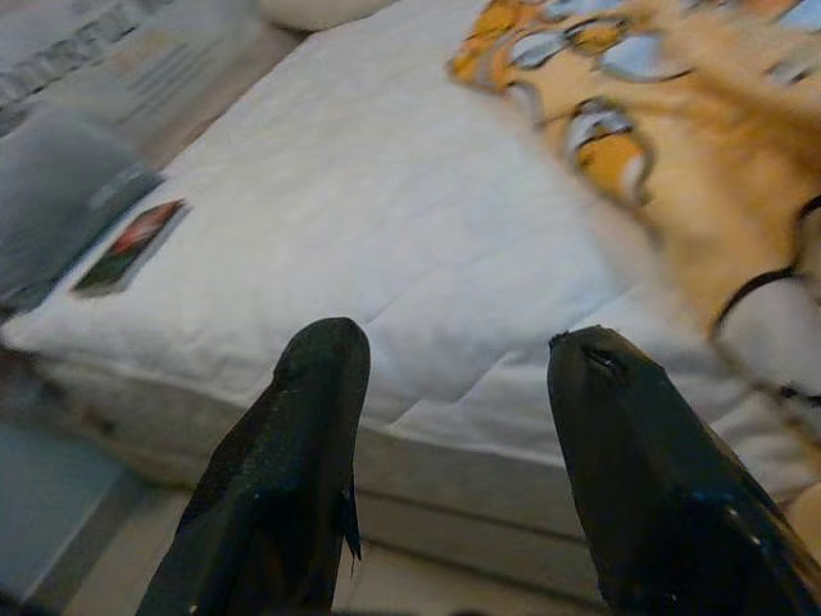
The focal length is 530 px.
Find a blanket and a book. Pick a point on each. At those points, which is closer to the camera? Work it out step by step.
Blanket: at (683, 105), depth ≈ 40.4 cm
Book: at (144, 236), depth ≈ 88.7 cm
Comparison: 40.4 < 88.7
Closer to the camera: blanket
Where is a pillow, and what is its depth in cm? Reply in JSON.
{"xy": [69, 176], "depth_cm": 94.4}
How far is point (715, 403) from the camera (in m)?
0.354
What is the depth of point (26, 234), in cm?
89.3
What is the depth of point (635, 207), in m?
0.384
